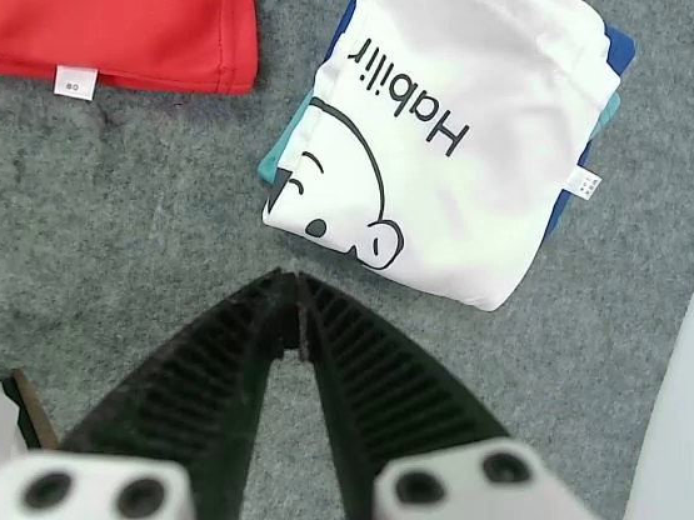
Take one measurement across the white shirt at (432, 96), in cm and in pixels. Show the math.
Physical size ≈ 15.9 cm
Opposite edges: (330, 44), (596, 182)
Size in the image = √((596 - 330)² + (182 - 44)²) = 300 px
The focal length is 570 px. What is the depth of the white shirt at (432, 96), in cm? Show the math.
Distance from the camera = focal length · physical size / size in the image = 570 · 15.9 / 300 = 30.2 cm
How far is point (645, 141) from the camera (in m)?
0.412
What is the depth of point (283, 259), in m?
0.307
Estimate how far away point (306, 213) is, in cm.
26.5
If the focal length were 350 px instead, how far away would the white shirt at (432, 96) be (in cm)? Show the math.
Distance from the camera = focal length · physical size / size in the image = 350 · 15.9 / 300 = 18.6 cm
